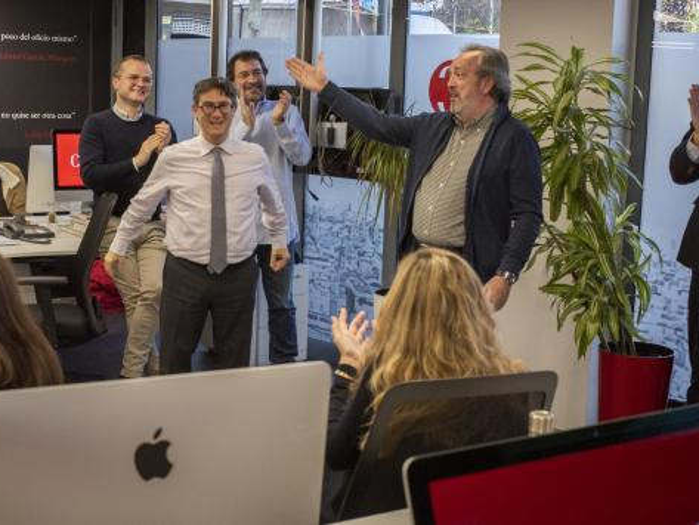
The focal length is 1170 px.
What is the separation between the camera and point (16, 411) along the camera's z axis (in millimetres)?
1401

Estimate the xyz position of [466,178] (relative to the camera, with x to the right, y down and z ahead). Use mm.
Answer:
(421, -304, 4217)

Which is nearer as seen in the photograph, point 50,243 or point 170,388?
point 170,388

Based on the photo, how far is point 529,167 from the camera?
13.8 ft

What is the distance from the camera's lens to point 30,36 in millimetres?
8831

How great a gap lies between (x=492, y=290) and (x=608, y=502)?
271cm

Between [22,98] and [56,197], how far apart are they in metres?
2.60

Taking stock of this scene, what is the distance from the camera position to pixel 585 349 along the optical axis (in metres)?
4.71

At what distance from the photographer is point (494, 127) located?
424 centimetres

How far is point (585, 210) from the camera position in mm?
4679

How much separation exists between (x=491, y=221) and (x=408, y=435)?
209 cm

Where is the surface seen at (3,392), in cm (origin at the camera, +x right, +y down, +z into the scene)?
(-41, 16, 141)

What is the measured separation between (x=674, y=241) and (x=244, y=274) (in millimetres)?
1923

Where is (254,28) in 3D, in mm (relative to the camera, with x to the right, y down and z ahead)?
(-604, -1491, 7475)

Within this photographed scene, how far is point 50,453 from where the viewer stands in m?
1.43

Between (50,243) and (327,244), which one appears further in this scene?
(327,244)

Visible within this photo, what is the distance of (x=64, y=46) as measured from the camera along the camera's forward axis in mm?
9002

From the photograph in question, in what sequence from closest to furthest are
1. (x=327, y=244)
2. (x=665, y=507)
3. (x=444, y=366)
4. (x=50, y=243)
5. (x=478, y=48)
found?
(x=665, y=507), (x=444, y=366), (x=478, y=48), (x=50, y=243), (x=327, y=244)

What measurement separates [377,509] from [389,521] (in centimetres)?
22

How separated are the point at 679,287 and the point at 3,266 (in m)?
3.53

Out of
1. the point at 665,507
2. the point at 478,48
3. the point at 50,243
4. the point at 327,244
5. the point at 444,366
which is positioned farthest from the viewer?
the point at 327,244

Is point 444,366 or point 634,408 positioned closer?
point 444,366

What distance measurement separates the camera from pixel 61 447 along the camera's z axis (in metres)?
1.44
